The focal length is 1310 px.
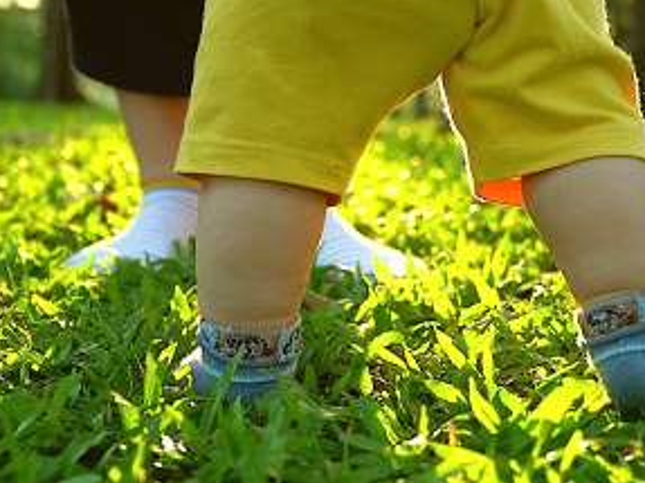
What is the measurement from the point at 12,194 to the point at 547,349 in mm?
2235

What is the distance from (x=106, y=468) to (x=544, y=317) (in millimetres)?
889

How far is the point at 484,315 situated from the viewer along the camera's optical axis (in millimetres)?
2270

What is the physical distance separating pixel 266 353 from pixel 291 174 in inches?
11.2

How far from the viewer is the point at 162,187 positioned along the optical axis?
285 centimetres

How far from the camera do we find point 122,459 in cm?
157

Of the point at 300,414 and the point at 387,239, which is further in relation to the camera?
the point at 387,239

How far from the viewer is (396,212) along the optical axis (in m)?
3.46

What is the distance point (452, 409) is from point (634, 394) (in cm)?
25

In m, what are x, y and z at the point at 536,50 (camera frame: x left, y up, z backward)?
(-0.27, 0.24, -1.63)

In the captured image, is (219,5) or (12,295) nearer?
(219,5)

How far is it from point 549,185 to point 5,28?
42.2 meters

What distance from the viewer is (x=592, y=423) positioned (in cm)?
168

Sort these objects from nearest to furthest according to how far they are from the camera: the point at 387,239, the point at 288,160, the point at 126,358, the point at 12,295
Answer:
the point at 288,160, the point at 126,358, the point at 12,295, the point at 387,239

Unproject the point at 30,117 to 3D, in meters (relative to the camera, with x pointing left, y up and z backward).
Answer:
(1.91, 0.81, -8.66)

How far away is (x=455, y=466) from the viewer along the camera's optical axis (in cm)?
151

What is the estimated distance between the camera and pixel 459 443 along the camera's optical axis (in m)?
1.65

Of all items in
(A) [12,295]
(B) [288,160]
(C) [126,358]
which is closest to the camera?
(B) [288,160]

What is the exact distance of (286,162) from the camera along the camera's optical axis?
1617mm

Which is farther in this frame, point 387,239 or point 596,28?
point 387,239

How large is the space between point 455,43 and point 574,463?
1.77 feet

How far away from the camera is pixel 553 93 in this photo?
1.62 meters

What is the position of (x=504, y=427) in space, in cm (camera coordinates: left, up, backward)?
(-23, -23, -164)
